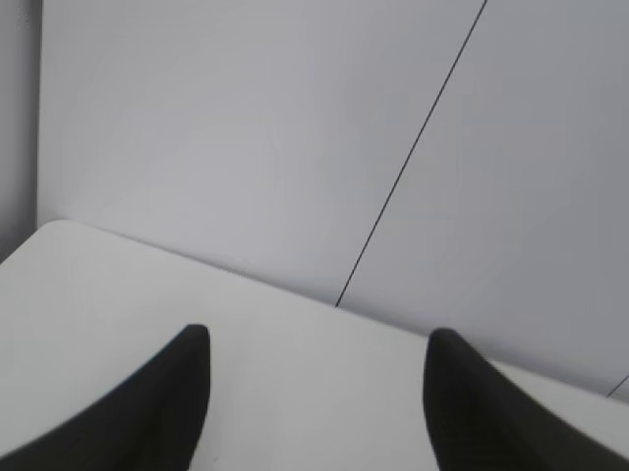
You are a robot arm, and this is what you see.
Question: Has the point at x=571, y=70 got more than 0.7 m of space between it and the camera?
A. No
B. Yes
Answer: A

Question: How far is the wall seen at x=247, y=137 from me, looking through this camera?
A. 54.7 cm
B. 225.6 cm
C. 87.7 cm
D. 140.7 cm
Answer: A

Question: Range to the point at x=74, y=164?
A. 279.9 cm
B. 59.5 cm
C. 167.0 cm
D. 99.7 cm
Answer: B

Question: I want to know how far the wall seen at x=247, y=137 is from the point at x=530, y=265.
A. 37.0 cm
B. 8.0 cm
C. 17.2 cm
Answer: A

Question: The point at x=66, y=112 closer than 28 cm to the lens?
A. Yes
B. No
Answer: B

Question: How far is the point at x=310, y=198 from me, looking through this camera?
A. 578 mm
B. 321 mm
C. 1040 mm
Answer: A

